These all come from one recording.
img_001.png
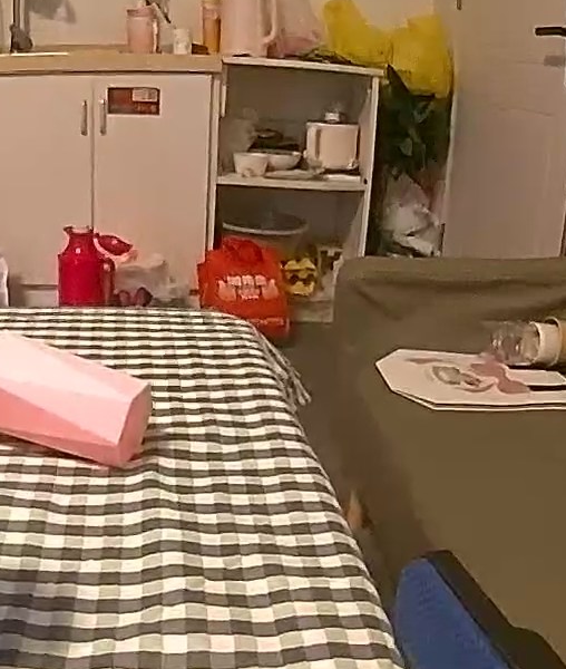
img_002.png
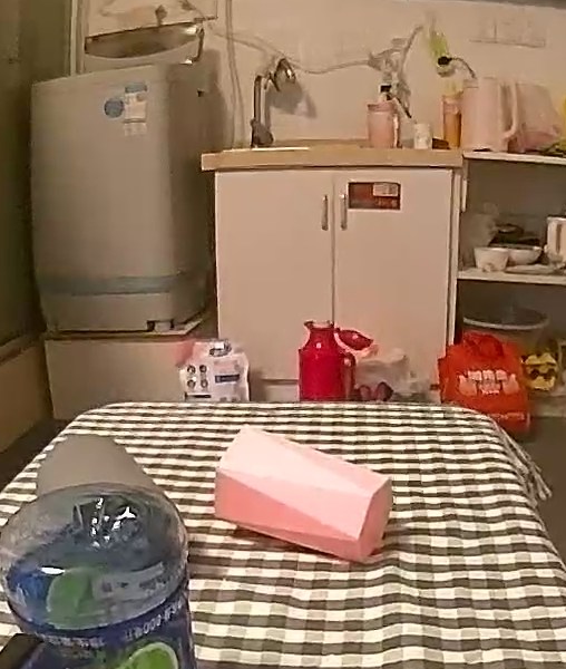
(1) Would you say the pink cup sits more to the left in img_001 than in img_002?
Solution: Yes.
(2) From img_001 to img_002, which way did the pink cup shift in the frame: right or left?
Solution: Right.
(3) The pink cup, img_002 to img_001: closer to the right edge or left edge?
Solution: Left edge.
